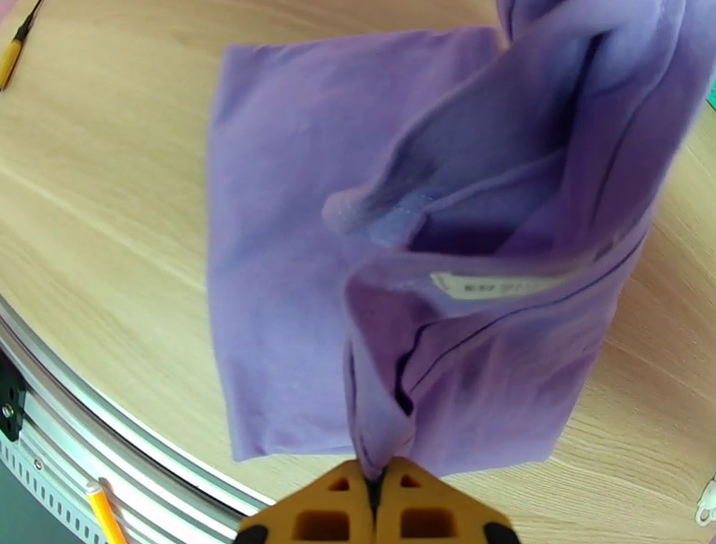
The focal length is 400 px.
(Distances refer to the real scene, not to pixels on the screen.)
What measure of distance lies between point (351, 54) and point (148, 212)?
0.154 m

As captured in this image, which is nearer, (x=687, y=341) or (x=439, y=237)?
(x=439, y=237)

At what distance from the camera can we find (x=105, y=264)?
21.0 cm

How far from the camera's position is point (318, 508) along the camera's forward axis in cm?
6.7

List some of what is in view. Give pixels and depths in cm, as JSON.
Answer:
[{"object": "slotted metal rail", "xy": [96, 410], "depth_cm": 20.9}, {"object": "pencil", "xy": [110, 522], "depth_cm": 19.4}]

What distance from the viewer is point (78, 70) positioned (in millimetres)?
211

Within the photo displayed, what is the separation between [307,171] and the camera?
21.0 cm

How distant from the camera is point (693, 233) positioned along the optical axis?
8.62 inches

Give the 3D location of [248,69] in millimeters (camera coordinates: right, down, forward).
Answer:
(-68, -125, 212)

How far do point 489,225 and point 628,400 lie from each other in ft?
0.565

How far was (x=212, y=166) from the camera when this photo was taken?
212 millimetres

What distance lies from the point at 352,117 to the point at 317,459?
19.7 cm

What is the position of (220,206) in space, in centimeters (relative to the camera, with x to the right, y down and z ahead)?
(-7.8, -3.8, 21.1)

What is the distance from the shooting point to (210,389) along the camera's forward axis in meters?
0.210

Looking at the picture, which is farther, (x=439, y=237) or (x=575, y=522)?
(x=575, y=522)

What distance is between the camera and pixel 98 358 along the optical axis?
209 mm

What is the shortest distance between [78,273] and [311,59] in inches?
7.98
